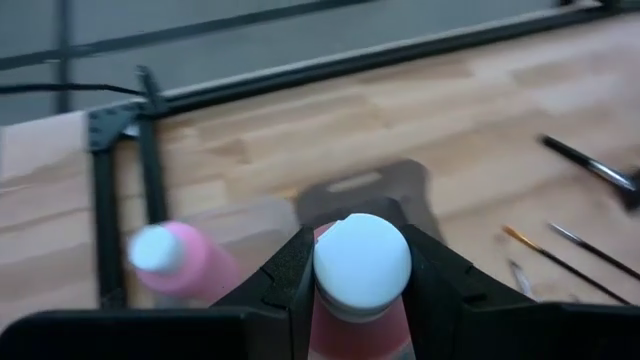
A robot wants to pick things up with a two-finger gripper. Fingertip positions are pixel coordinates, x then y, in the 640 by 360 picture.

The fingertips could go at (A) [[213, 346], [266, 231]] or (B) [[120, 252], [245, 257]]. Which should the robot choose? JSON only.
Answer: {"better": "B", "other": "misses"}

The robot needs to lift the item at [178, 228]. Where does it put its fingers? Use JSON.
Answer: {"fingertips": [[124, 278], [232, 244]]}

